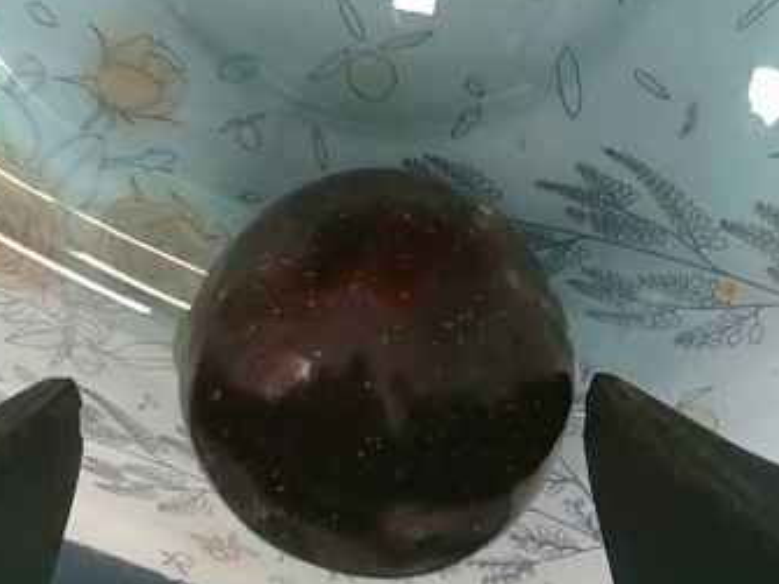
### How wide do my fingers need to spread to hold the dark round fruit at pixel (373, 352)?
I'd estimate 6.4 cm.

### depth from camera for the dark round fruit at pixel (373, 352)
13.6 cm.

